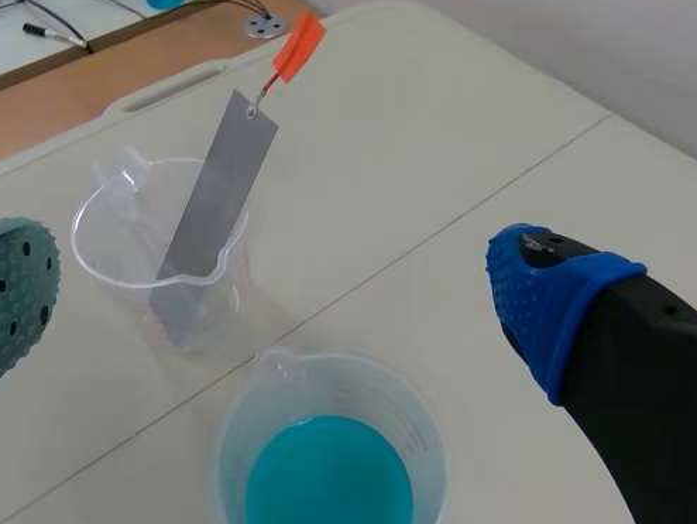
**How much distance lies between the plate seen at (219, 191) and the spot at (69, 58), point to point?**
Around 75.9 cm.

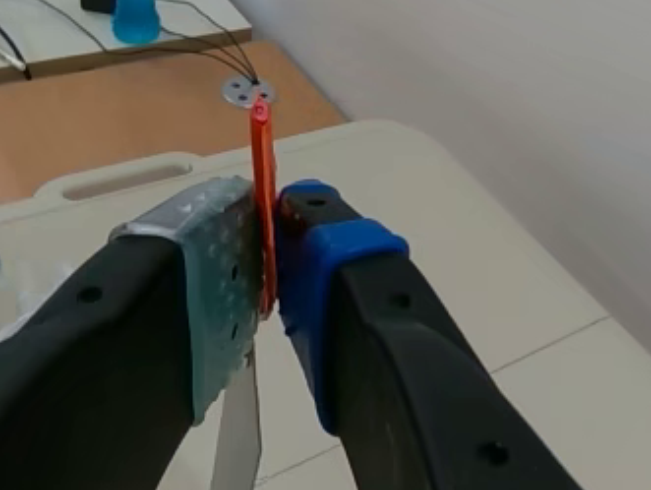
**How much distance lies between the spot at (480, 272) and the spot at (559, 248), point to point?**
Around 25.7 cm.

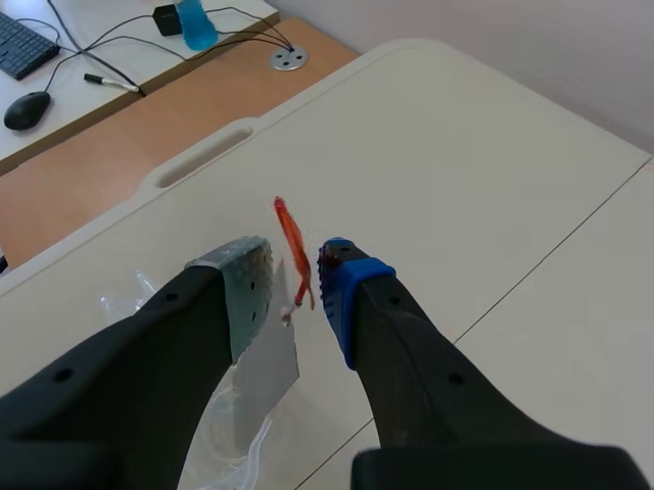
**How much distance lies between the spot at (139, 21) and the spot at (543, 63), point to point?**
Around 85.2 cm.

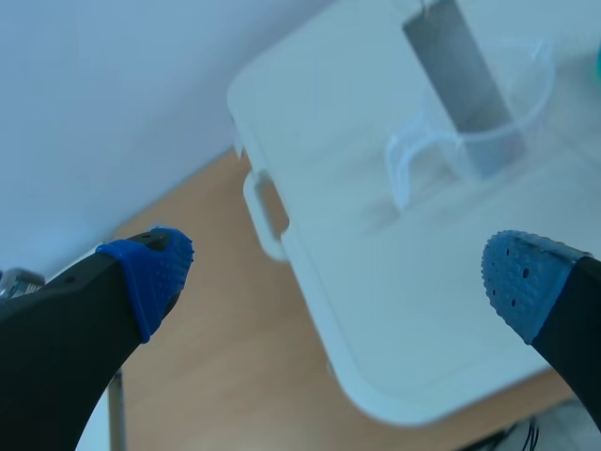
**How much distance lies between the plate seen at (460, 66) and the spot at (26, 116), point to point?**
Around 74.0 cm.

